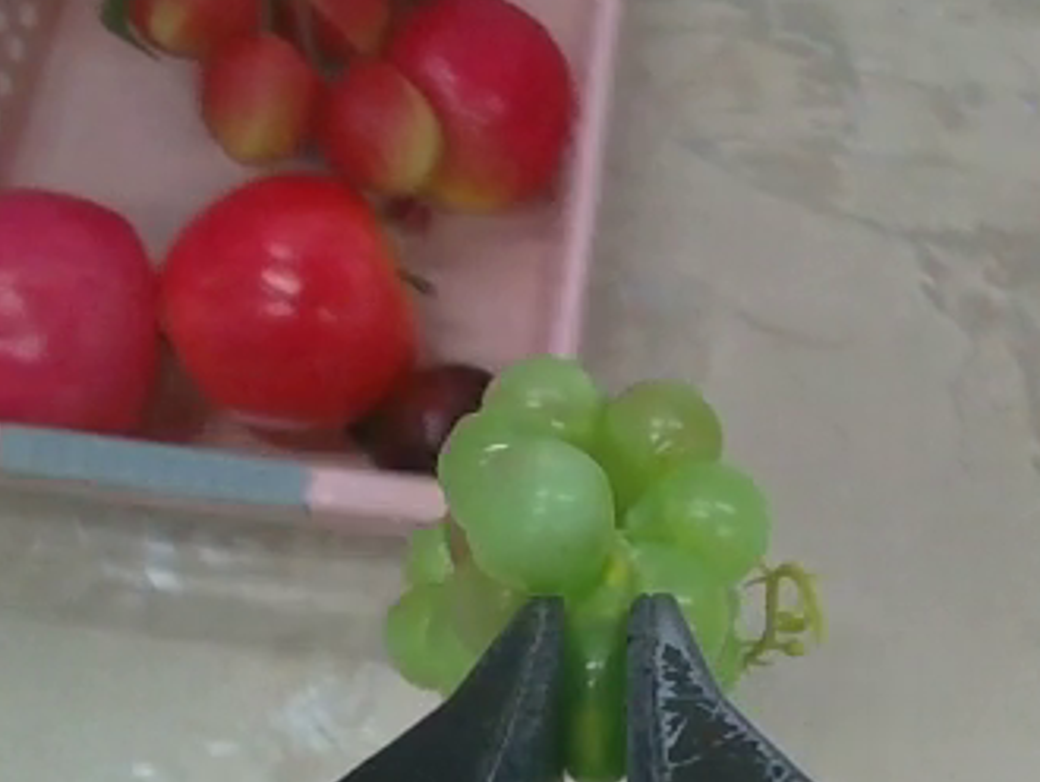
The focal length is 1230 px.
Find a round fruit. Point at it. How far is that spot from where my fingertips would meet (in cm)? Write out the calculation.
Where the fingertips would meet: pixel (600, 621), depth ~ 14.8 cm
Round fruit: pixel (285, 291), depth ~ 35.0 cm
Forward = object depth - fingertip depth = 35.0 - 14.8 = 20.2 cm
Right of the fingertips ~ -10.1 cm
Down from the fingertips ~ -6.0 cm
Distance = sqrt(forward**2 + right**2 + down**2) = sqrt(20.2**2 + (-10.1)**2 + (-6.0)**2) = 23.4 cm
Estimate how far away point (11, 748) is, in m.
0.362
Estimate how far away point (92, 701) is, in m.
0.370
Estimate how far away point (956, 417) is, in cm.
45.6
